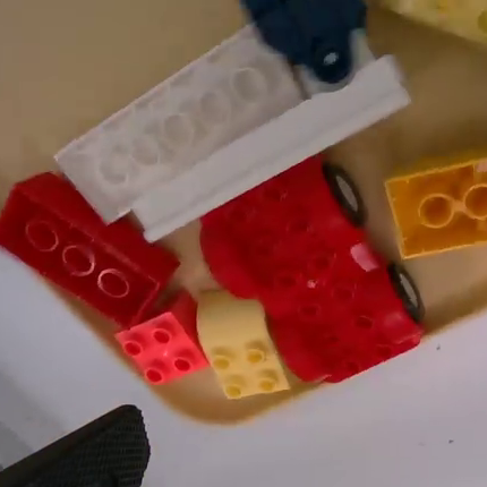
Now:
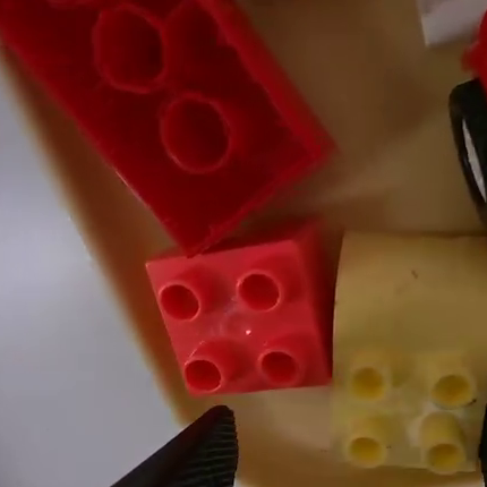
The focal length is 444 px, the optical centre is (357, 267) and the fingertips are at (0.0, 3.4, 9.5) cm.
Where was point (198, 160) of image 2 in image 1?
[118, 292]
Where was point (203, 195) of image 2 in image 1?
[125, 304]
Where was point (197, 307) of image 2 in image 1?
[140, 348]
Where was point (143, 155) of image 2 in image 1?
[96, 295]
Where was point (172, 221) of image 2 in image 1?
[116, 317]
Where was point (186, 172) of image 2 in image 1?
[115, 298]
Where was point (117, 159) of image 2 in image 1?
[86, 299]
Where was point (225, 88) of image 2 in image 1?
[119, 264]
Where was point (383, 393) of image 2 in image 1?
[229, 365]
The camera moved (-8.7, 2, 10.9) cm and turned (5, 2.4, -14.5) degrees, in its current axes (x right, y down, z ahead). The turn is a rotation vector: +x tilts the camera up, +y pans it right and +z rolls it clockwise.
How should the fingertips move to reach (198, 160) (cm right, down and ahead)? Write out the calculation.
Match in image 1: (118, 292)
Lens distortion: small
Corrected for the turn = (118, 292) rotated by (-5, -2.4, 14.5) degrees = (89, 267)
Shift in x = 89 - 198 = -109 px
Pixels from centre = 89 - 357 = -268 px
Depth = (focal length · move right - pixels from centre · move ahead) / shift = (444 · (-8.7) - (-268) · 10.9) / (-109) = (-3862.8 - (-2921.2)) / (-109) = -941.6 / (-109) = 8.6 cm
Right of the camera = (x - centre x) · depth / focal length = (198 - 357) · 8.6 / 444 = -3.1 cm
Down from the camera = (y - centre y) · depth / focal length = (160 - 267) · 8.6 / 444 = -2.1 cm
From the fingertips = (right, down, depth) - fingertips = (-3.1, -2.1, 8.6) - (0.0, 3.4, 9.5) = (-3.1, -5.5, -0.9) cm
Between the fingers? no
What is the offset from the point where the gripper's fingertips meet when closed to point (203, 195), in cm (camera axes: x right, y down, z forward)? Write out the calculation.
Match in image 1: (125, 304)
Lens distortion: small
Corrected for the turn = (125, 304) rotated by (-5, -2.4, 14.5) degrees = (93, 281)
Shift in x = 93 - 203 = -110 px
Pixels from centre = 93 - 357 = -264 px
Depth = (focal length · move right - pixels from centre · move ahead) / shift = (444 · (-8.7) - (-264) · 10.9) / (-110) = (-3862.8 - (-2877.6)) / (-110) = -985.2 / (-110) = 9.0 cm
Right of the camera = (x - centre x) · depth / focal length = (203 - 357) · 9.0 / 444 = -3.1 cm
Down from the camera = (y - centre y) · depth / focal length = (195 - 267) · 9.0 / 444 = -1.5 cm
From the fingertips = (right, down, depth) - fingertips = (-3.1, -1.5, 9.0) - (0.0, 3.4, 9.5) = (-3.1, -4.9, -0.5) cm
Between the fingers? no
